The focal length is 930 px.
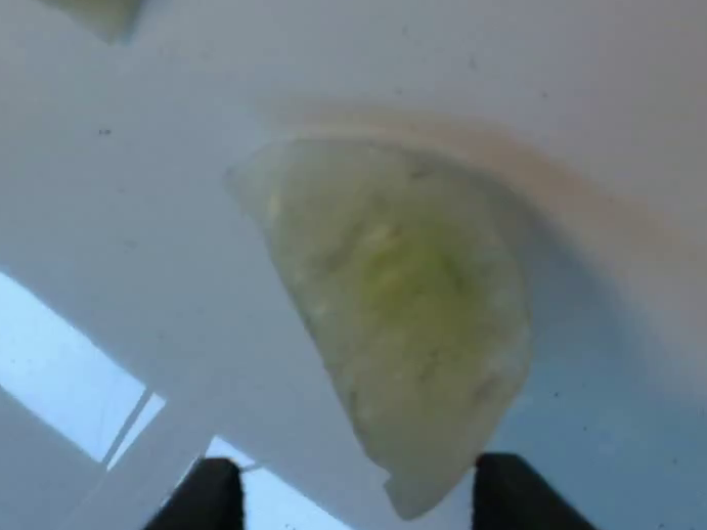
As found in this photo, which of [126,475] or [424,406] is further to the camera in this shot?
[126,475]

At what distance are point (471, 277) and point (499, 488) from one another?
0.051 metres

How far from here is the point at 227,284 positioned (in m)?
0.166

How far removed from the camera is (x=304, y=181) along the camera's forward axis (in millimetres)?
154

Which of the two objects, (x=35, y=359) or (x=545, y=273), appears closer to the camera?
(x=545, y=273)

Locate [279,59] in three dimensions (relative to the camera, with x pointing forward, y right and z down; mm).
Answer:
(152, -12, -33)

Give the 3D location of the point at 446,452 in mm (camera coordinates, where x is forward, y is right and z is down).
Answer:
(153, 15, 31)

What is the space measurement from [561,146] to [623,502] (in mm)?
64

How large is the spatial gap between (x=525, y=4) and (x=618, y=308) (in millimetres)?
51

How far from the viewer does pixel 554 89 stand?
0.477 feet

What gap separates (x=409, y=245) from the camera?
148 millimetres

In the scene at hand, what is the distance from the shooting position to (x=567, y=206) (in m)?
0.151

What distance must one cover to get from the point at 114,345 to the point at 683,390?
0.102 metres

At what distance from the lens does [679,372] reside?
0.156 metres

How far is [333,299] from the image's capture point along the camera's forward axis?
150 mm

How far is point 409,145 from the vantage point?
0.500ft

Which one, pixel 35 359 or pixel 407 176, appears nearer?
pixel 407 176

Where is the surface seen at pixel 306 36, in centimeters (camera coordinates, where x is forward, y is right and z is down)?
(15.0, -0.8, -3.7)

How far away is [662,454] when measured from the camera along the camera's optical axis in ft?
0.528

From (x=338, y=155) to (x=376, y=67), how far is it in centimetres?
1.5

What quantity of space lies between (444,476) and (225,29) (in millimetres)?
83
